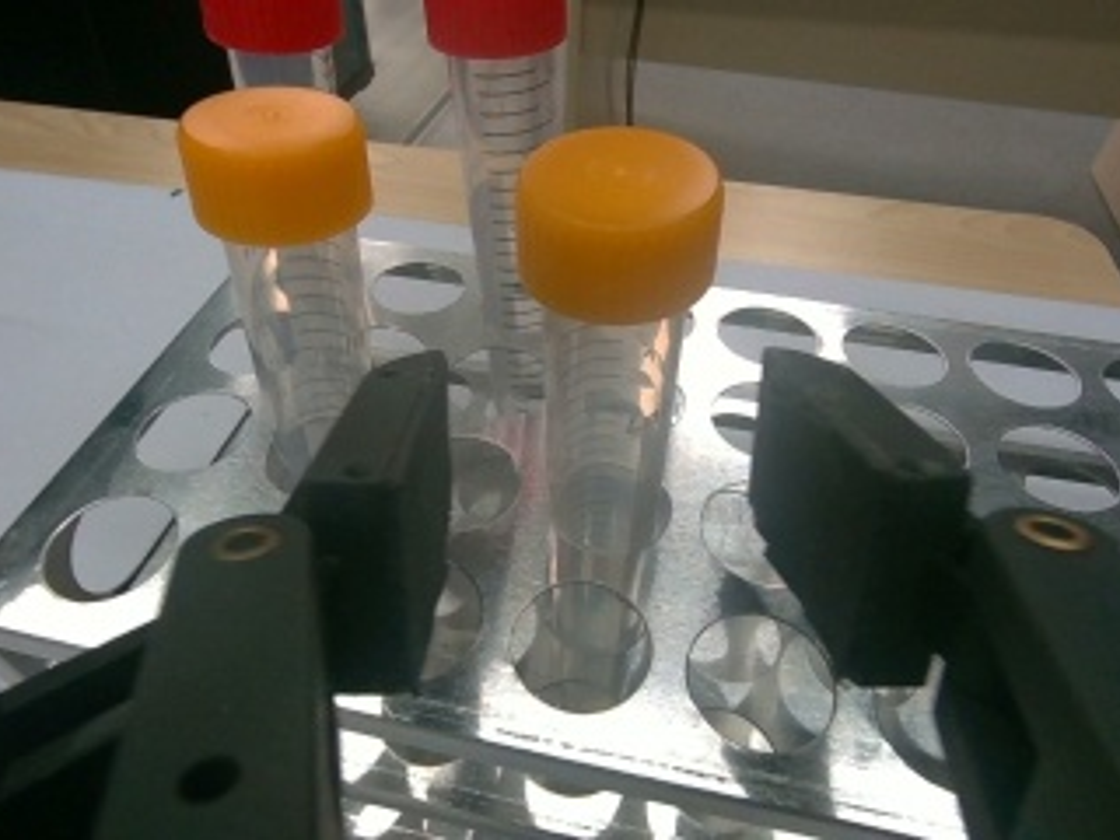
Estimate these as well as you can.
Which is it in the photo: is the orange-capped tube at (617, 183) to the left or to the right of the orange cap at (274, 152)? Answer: right
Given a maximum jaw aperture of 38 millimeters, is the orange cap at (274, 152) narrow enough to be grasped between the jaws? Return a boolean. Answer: true
